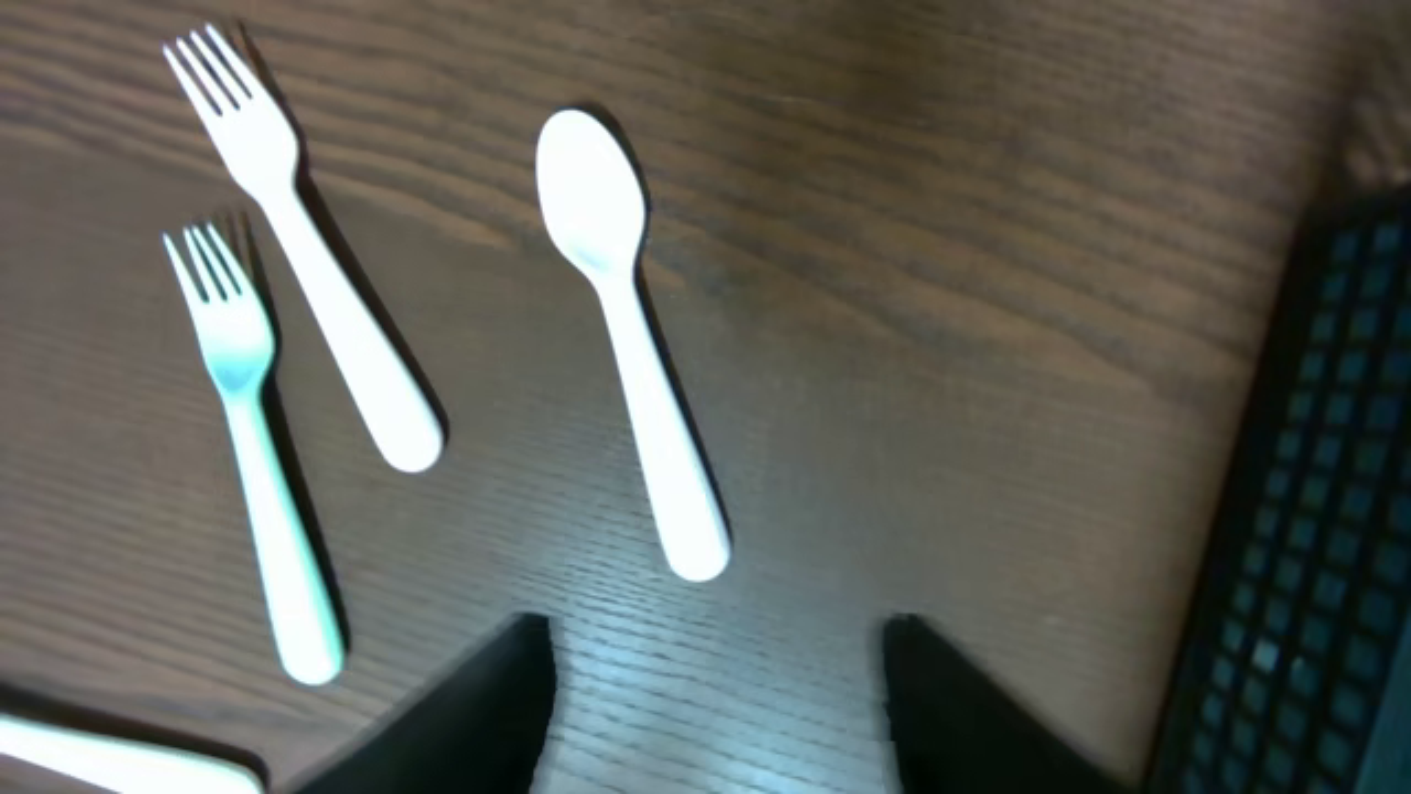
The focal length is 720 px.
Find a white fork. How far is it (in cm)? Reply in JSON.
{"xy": [309, 263], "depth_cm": 24.1}
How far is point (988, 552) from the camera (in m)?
0.246
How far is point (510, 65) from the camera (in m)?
0.241
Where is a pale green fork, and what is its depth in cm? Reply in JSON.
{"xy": [252, 462], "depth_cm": 24.5}
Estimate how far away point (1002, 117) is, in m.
0.237
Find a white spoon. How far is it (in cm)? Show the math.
Location: (629, 331)
Endpoints: (563, 109), (718, 574)
Size in the image = sqrt((718 - 563)^2 + (574 - 109)^2) = 490 px
Real size ≈ 16.3 cm
Distance from the camera = focal length * real size / size in the image = 720 * 16.3 / 490 = 24.0 cm
